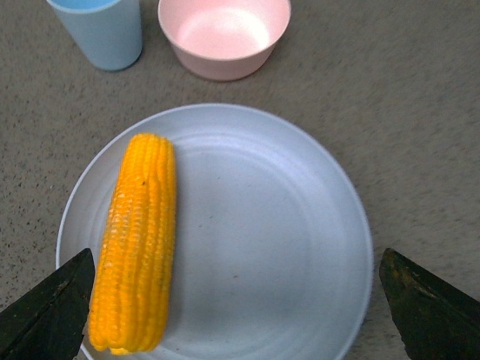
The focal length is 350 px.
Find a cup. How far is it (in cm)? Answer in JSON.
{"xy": [94, 1], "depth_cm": 31.7}
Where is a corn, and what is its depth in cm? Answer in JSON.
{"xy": [129, 303], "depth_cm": 20.8}
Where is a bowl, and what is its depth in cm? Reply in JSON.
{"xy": [223, 16], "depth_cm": 35.5}
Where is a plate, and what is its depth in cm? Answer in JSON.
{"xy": [274, 264], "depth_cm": 26.1}
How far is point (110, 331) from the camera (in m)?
0.202
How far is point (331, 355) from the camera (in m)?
0.218
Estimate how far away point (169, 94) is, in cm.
32.7
